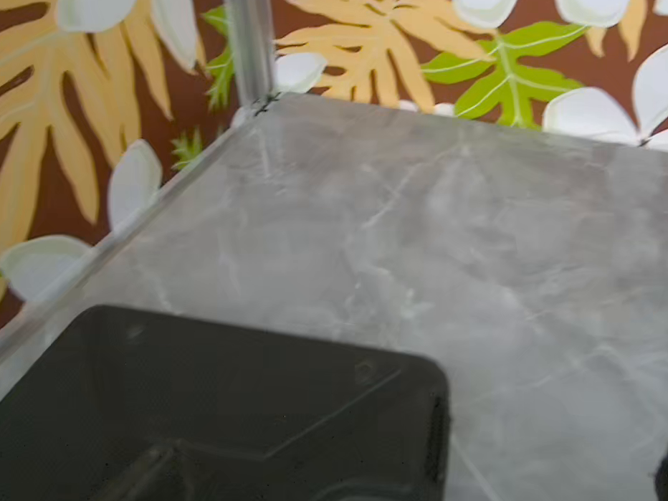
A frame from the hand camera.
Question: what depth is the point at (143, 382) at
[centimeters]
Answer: The depth is 23.0 cm.

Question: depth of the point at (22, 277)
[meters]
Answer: Close to 0.408 m.

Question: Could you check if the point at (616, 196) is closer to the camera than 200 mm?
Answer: no

